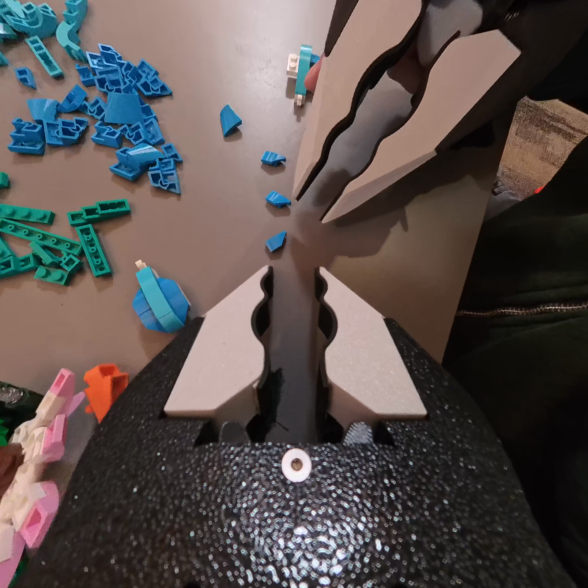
What's the depth of pixel 81,306 in this frame (inches)? Format: JSON
Answer:
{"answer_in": 5.4}
Camera distance of pixel 182,19 (inches)? Format: JSON
Answer:
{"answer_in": 7.5}
What's farther from the viewpoint: pixel 351,420 or pixel 488,28? Format: JSON
Answer:
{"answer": "pixel 488,28"}
Depth estimate for pixel 300,267, please. In inches, please. Format: JSON
Answer:
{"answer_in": 6.3}
farther from camera: pixel 259,123 or pixel 15,449? Format: JSON
Answer:
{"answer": "pixel 259,123"}
Calculate the distance from pixel 259,123 to pixel 300,267. In inches, please. Format: JSON
Answer:
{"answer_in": 4.4}
Estimate, in the real 3D scene, the distance from pixel 81,306 to pixel 15,449. In inches, please. Format: JSON
Answer:
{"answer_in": 3.0}
